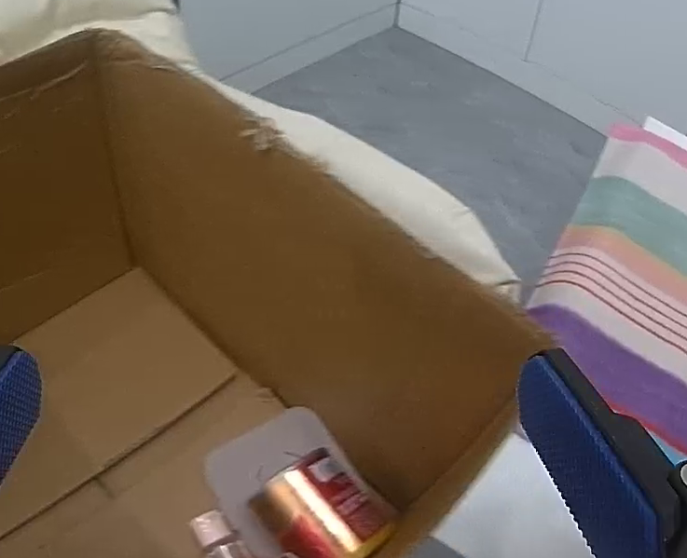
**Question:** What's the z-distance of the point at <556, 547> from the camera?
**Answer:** 30.7 cm

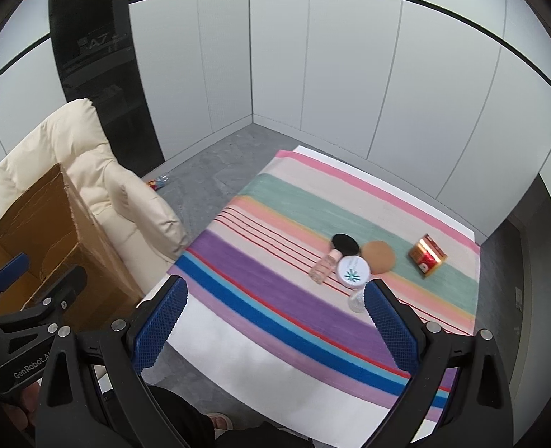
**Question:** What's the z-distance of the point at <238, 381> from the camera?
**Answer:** 25.0 cm

